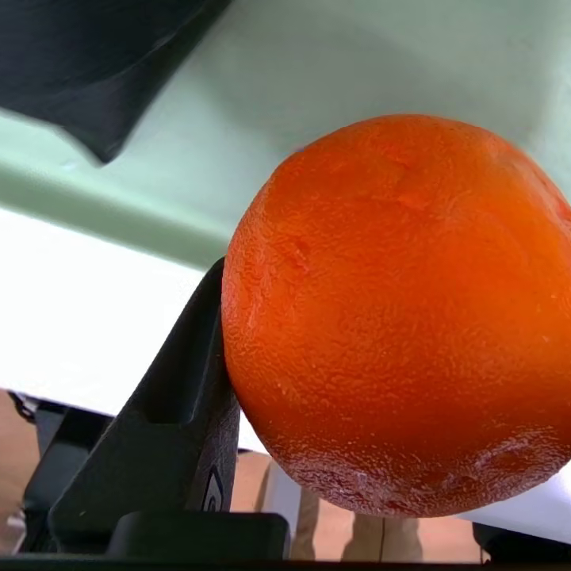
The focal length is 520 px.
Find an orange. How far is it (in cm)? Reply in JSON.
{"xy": [423, 338], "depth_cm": 7.3}
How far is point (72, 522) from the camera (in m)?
0.063
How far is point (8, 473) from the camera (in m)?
2.270
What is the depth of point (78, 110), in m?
0.114
